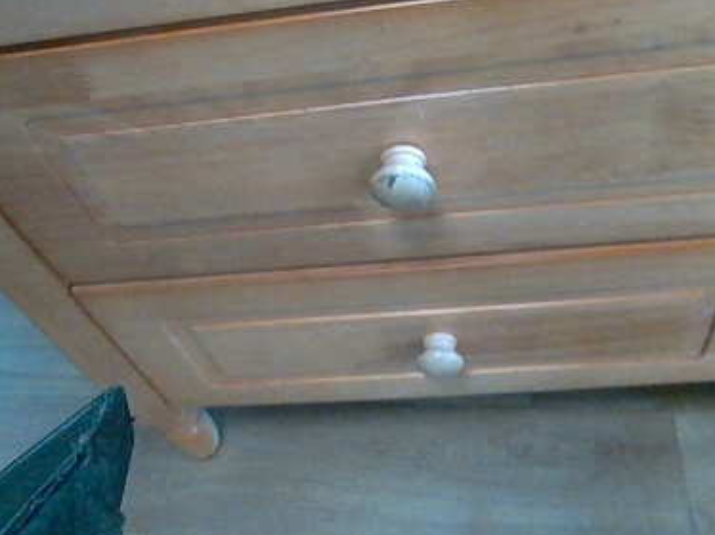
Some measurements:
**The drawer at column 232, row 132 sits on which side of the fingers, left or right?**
left

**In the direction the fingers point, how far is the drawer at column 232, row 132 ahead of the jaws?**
approximately 0.198 m

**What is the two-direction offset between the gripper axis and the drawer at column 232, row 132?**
left: 0.060 m and down: 0.043 m

